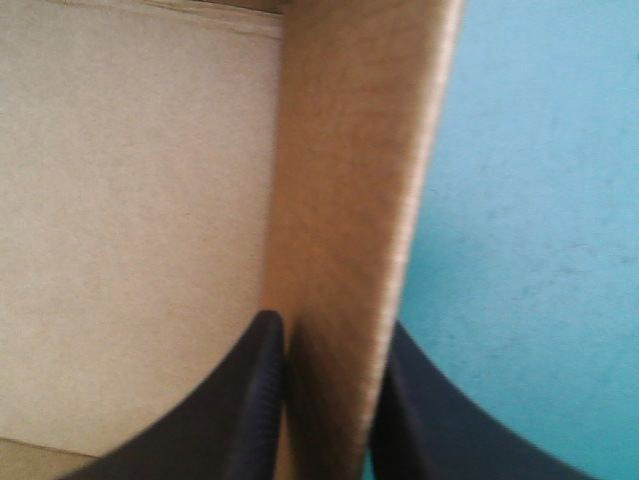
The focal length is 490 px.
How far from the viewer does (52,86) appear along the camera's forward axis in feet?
0.59

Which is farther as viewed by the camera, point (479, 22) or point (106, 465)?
point (479, 22)

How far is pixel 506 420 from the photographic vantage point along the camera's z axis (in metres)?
0.19

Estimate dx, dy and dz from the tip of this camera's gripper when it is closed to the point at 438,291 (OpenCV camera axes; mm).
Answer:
(43, -5, 60)

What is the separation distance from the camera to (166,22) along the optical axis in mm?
175

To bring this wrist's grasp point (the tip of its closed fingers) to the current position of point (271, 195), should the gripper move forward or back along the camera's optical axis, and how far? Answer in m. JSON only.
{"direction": "forward", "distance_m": 0.057}

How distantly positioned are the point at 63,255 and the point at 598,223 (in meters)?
0.20

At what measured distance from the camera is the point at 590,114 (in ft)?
0.56

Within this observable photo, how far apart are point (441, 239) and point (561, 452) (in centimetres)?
9.3

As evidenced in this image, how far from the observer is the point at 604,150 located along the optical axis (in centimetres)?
17.3

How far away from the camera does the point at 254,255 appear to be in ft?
0.60

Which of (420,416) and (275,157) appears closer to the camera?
(420,416)

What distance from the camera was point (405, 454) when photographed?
0.243 ft

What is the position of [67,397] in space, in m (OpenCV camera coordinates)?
(-0.098, 0.071, 0.195)

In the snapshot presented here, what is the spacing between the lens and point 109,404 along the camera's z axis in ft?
0.64

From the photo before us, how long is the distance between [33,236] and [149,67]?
0.255 ft

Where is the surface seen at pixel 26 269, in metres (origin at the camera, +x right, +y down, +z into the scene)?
(-0.111, 0.020, 0.190)

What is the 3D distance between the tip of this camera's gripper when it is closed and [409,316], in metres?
0.07

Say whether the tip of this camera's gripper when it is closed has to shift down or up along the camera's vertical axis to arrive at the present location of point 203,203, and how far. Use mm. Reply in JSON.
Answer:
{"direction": "up", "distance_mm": 37}

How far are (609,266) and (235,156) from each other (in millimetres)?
140

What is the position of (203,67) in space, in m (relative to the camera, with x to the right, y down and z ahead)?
(-0.041, -0.053, 0.176)

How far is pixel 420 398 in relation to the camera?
0.08 meters

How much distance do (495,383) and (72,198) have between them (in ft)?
0.57

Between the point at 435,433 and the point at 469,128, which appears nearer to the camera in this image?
the point at 435,433

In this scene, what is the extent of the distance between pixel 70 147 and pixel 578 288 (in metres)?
0.19
